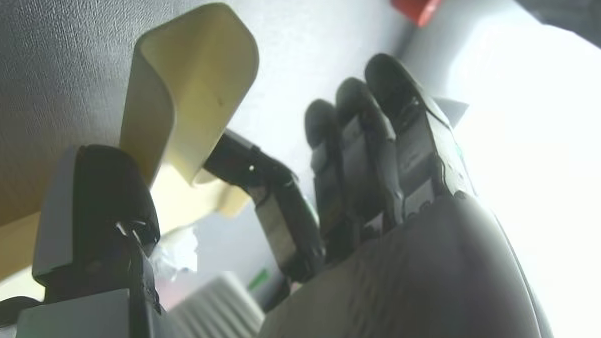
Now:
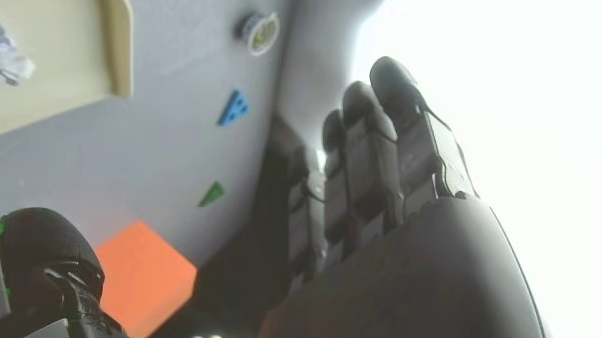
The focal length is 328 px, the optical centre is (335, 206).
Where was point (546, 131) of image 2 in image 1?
[577, 251]
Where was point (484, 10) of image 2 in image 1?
[529, 157]
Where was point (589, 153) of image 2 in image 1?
out of view
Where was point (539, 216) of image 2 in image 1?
[568, 321]
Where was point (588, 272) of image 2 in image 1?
out of view
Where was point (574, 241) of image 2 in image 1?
out of view
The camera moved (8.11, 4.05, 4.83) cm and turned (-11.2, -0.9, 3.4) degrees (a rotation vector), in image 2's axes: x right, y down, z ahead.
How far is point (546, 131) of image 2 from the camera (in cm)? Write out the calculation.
Same point in image 1: (577, 251)
Lens distortion: small
Without the rotation = (577, 251) rotated by (11.2, 0.9, -3.4) degrees = (585, 172)
Shift in y = 172 - 131 = 41 px
Pixels from centre = 172 - 206 = -34 px
Depth = (focal length · move down - pixels from centre · move ahead) / shift = (328 · 4.05 - (-34) · 4.83) / 41 = (1328.4 - (-164.22)) / 41 = 1492.62 / 41 = 36.4 cm
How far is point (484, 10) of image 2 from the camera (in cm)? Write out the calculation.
Same point in image 1: (529, 157)
Lens distortion: small
Without the rotation = (529, 157) rotated by (11.2, 0.9, -3.4) degrees = (541, 75)
Shift in y = 75 - 10 = 65 px
Pixels from centre = 75 - 206 = -131 px
Depth = (focal length · move down - pixels from centre · move ahead) / shift = (328 · 4.05 - (-131) · 4.83) / 65 = (1328.4 - (-632.73)) / 65 = 1961.13 / 65 = 30.2 cm
